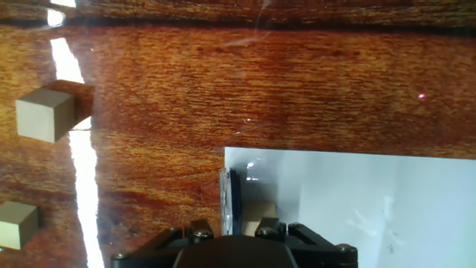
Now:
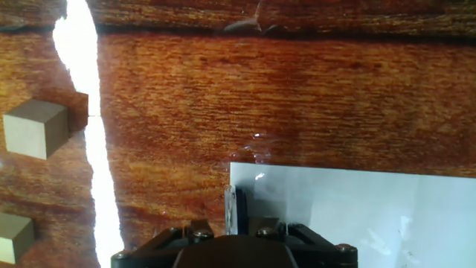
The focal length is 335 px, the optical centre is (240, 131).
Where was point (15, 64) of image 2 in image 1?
[28, 55]
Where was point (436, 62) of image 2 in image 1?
[409, 50]
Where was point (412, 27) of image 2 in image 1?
[386, 18]
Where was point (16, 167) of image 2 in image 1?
[24, 154]
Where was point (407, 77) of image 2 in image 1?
[383, 64]
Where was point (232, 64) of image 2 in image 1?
[226, 53]
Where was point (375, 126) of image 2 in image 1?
[356, 110]
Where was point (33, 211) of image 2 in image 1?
[38, 198]
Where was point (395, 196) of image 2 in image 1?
[377, 176]
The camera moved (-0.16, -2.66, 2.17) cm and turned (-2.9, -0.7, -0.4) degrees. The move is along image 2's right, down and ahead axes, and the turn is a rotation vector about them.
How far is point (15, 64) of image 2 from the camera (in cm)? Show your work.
In image 1: (28, 55)
Lens distortion: small
Without the rotation = (28, 55) rotated by (2.9, 0.7, 0.4) degrees = (32, 36)
Disparity in y = 36 - 64 = -28 px
Pixels from centre = 36 - 131 = -95 px
Depth = (focal length × move down - pixels from centre × move ahead) / disparity = (335 × (-2.66) - (-95) × 2.17) / (-28) = (-891.1 - (-206.15)) / (-28) = -684.95 / (-28) = 24.5 cm
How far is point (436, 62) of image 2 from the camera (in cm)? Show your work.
In image 1: (409, 50)
Lens distortion: small
Without the rotation = (409, 50) rotated by (2.9, 0.7, 0.4) degrees = (417, 32)
Disparity in y = 32 - 62 = -30 px
Pixels from centre = 32 - 131 = -99 px
Depth = (focal length × move down - pixels from centre × move ahead) / disparity = (335 × (-2.66) - (-99) × 2.17) / (-30) = (-891.1 - (-214.83)) / (-30) = -676.27 / (-30) = 22.5 cm
